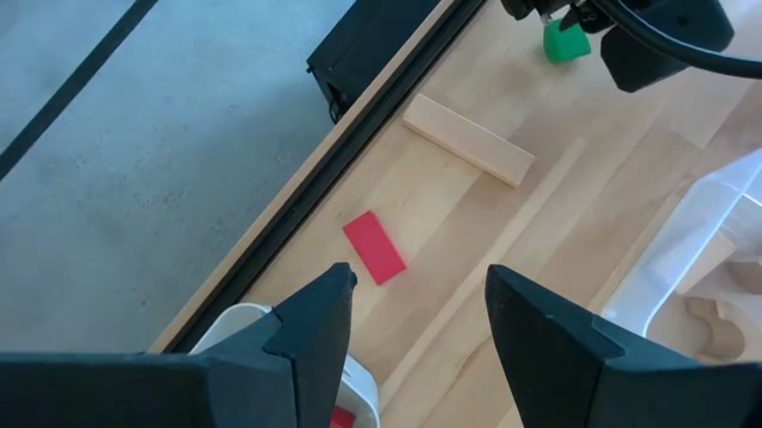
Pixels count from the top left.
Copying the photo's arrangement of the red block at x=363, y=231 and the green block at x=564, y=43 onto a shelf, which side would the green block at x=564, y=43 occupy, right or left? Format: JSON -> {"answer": "right"}
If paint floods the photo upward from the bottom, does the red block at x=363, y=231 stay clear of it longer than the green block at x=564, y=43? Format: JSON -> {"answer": "no"}
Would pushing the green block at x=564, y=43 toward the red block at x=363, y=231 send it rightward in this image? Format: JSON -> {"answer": "no"}
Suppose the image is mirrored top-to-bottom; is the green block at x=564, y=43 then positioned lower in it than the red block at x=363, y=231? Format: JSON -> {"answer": "yes"}
